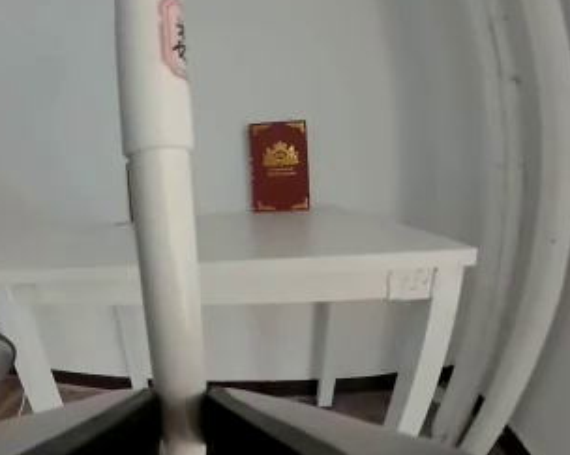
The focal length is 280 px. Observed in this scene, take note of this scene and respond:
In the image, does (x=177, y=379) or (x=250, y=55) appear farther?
(x=250, y=55)

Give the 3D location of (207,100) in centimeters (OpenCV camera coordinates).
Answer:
(-22.5, -41.0, 85.0)

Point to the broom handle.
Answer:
(154,154)

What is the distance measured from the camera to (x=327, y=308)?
0.982 m

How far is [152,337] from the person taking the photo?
0.091m

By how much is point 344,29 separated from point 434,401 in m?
1.342

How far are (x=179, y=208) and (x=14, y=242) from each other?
4.092 ft

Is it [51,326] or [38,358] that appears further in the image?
[51,326]

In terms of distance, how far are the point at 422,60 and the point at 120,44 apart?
3.691ft

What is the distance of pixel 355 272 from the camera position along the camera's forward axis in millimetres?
394

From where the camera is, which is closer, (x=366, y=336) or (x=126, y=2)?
(x=126, y=2)

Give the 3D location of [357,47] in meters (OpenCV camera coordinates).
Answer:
(0.263, -0.578, 0.897)

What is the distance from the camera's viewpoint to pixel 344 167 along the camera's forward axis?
945mm

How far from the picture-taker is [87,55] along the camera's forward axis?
752 millimetres

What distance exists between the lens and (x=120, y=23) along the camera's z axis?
8.2 cm

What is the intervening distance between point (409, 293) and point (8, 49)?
1.485 m

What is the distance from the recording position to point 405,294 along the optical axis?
1.375ft

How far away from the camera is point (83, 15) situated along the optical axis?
0.724 metres
